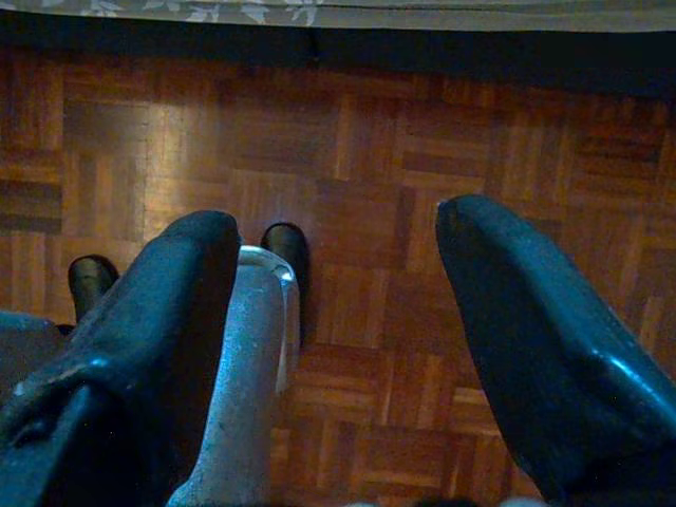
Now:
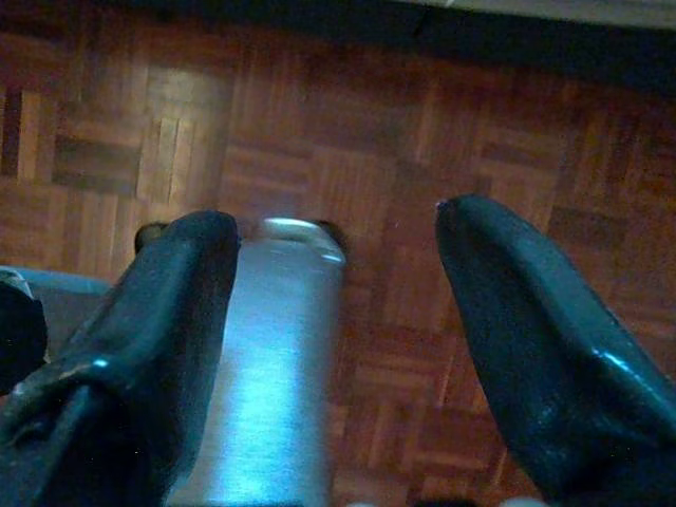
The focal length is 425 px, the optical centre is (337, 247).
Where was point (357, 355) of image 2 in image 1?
[295, 377]
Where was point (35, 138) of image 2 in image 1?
out of view
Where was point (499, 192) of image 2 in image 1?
[424, 203]
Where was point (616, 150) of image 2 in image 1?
[542, 151]
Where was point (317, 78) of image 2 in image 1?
[228, 103]
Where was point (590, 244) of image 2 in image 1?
hidden
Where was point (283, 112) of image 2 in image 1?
[198, 139]
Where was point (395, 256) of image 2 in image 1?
[324, 274]
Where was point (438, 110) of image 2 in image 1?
[354, 125]
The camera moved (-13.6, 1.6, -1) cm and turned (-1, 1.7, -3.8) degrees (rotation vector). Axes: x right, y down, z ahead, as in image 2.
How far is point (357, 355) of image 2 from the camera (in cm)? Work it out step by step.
In image 1: (295, 377)
Lens distortion: small
Without the rotation = (295, 377) rotated by (1, -1.7, 3.8) degrees = (274, 366)
Shift in x = 274 - 357 = -83 px
Pixels from centre = 274 - 337 = -63 px
Depth = (focal length × move right - pixels from centre × move ahead) / shift = (425 × (-13.6) - (-63) × (-1)) / (-83) = (-5780 - 63) / (-83) = -5843 / (-83) = 70.4 cm
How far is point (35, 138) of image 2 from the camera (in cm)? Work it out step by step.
In image 1: out of view, so can't triangulate
Depth by eye ≈ 63.1 cm
